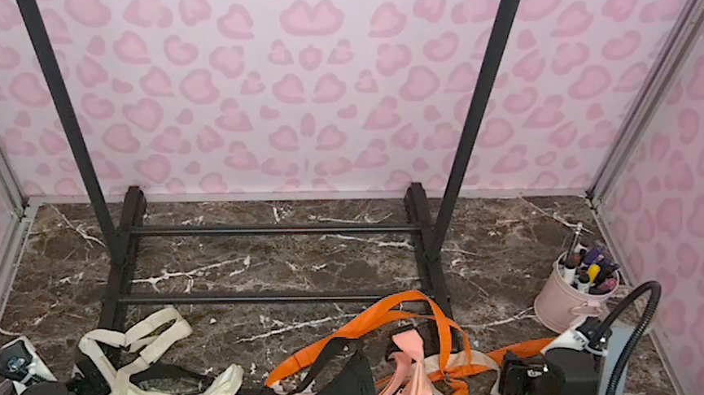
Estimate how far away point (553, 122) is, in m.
1.140
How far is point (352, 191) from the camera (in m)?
1.251
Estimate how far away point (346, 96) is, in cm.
109.7
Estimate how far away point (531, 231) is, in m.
1.177
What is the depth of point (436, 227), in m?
1.030
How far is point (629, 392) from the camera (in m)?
0.954
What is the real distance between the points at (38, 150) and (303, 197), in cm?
52.6
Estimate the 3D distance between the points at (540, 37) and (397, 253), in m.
0.435
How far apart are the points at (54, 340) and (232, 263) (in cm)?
33.5
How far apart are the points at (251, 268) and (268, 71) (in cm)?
35.1
